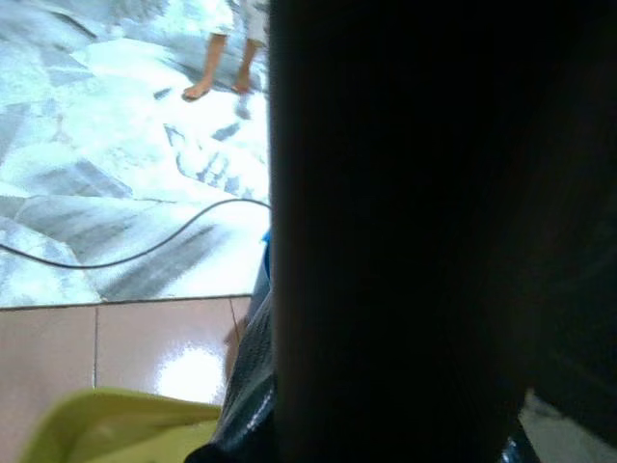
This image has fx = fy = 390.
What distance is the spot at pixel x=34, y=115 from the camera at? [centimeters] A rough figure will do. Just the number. 114
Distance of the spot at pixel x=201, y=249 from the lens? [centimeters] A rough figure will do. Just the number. 103
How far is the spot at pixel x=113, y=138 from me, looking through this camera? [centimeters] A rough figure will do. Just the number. 119
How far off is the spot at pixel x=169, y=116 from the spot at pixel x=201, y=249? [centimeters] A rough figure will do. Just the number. 59
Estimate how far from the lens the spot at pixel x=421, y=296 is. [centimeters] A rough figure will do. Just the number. 6
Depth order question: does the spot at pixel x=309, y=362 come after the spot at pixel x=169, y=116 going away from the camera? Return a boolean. false
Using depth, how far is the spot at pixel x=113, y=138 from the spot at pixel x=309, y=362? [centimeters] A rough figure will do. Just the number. 130
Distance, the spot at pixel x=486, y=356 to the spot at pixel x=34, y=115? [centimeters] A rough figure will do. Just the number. 140
